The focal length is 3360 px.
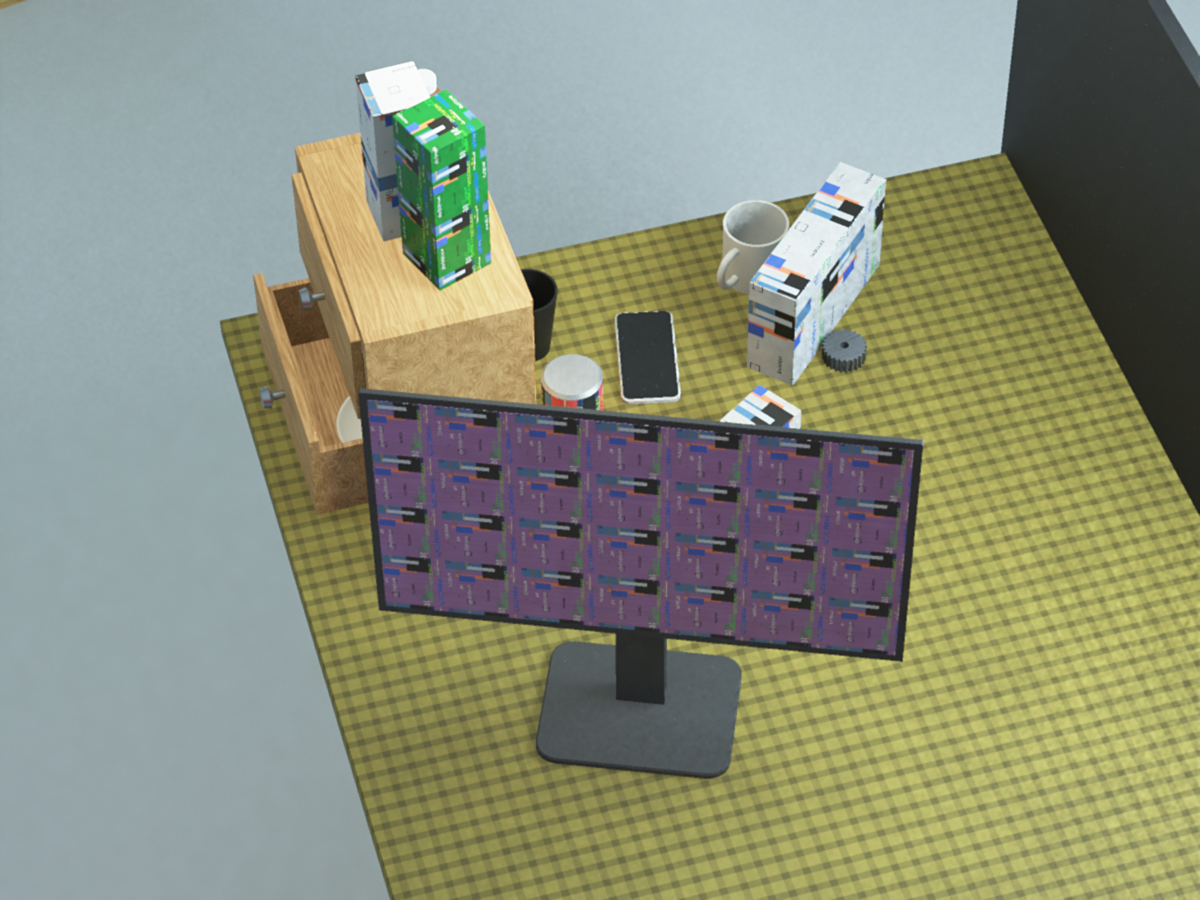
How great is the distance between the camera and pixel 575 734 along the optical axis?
3.781 meters

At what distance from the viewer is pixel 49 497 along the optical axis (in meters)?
5.136

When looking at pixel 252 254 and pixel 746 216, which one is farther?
pixel 252 254

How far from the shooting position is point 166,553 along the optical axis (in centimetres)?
506.1

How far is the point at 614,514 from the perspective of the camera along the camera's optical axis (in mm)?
3551

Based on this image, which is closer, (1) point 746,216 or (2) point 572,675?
(2) point 572,675

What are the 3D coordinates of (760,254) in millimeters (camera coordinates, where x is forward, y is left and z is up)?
(4188, -200, 243)

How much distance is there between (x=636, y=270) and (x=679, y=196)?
1.297 metres

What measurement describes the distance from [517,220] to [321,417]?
1485 mm

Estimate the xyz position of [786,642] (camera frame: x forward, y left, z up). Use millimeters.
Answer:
(3676, -204, -210)

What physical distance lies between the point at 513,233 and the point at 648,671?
1847 millimetres

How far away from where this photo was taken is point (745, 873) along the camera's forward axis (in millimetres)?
3668

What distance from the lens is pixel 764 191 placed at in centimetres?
555.8

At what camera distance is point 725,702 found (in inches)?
149.94

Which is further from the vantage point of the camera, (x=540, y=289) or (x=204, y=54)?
(x=204, y=54)

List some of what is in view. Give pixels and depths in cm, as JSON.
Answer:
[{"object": "box", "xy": [442, 189], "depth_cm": 369.9}, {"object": "monitor", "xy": [641, 554], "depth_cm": 359.5}]

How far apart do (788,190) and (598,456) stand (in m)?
2.144

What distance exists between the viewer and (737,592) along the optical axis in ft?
11.882
